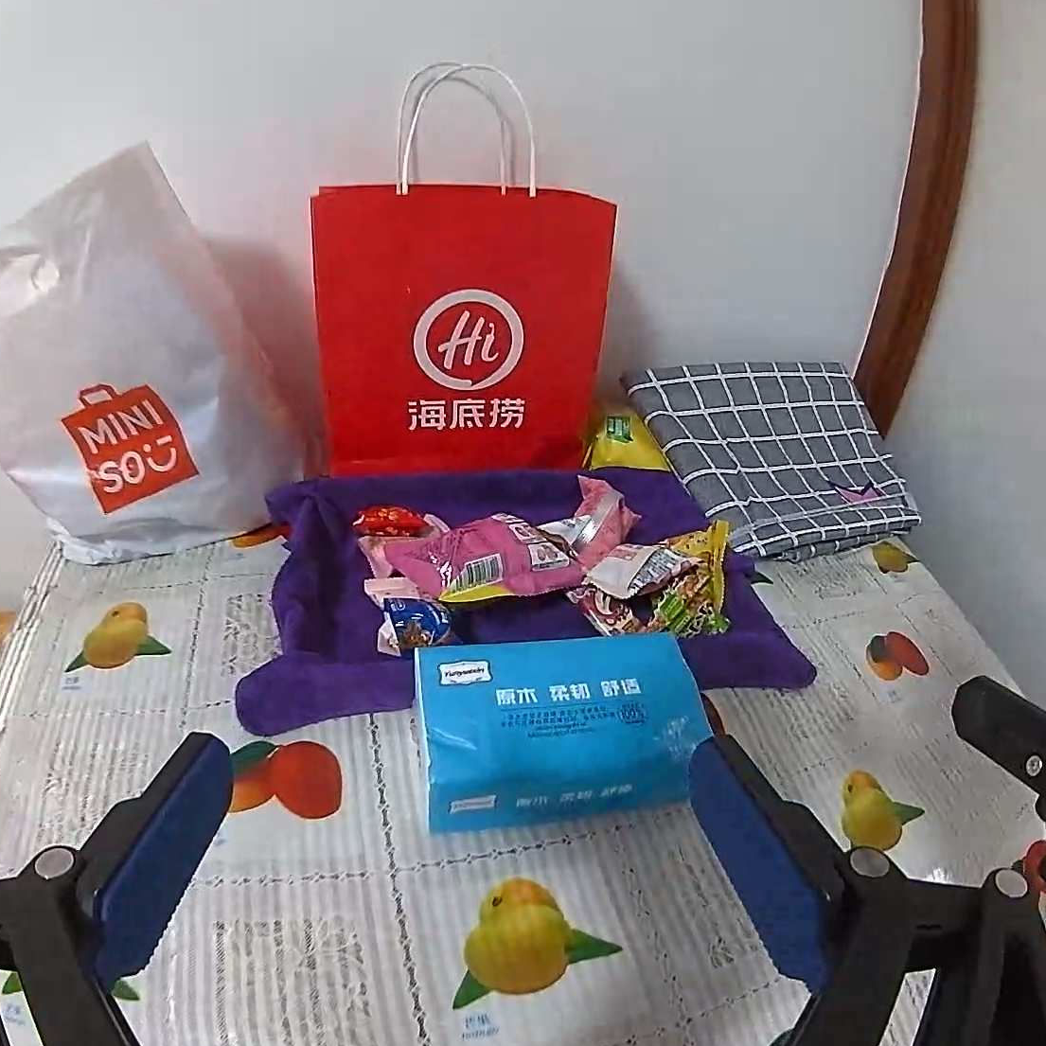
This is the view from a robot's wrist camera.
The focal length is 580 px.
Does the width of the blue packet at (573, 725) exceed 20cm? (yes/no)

no

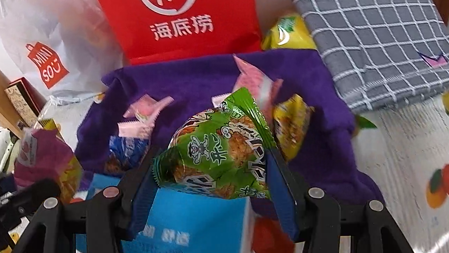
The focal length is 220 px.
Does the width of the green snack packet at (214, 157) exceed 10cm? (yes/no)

no

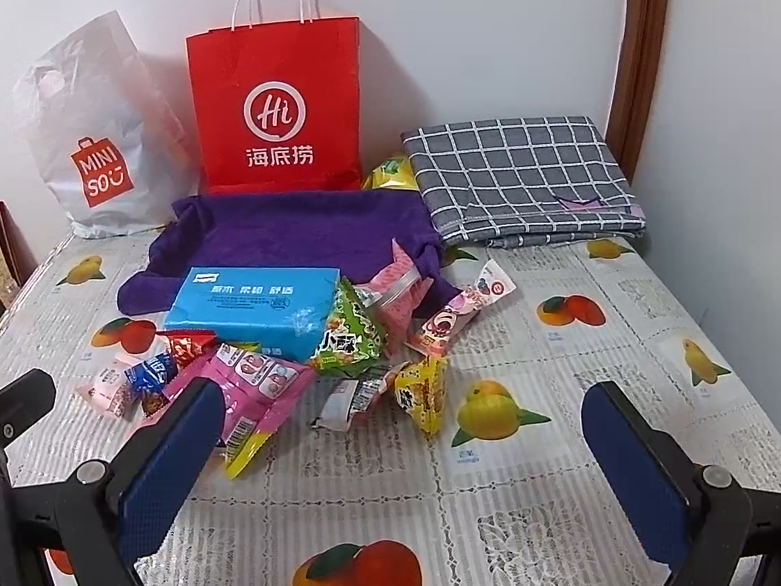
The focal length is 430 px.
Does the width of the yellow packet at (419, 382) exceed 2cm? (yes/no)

yes

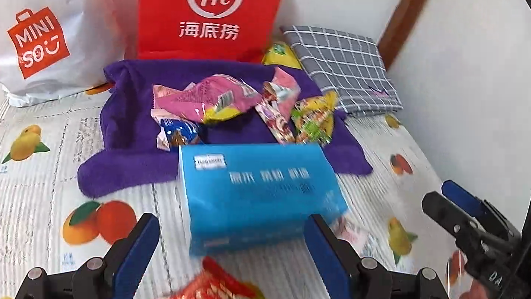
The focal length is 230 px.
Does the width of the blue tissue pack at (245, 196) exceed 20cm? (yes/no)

no

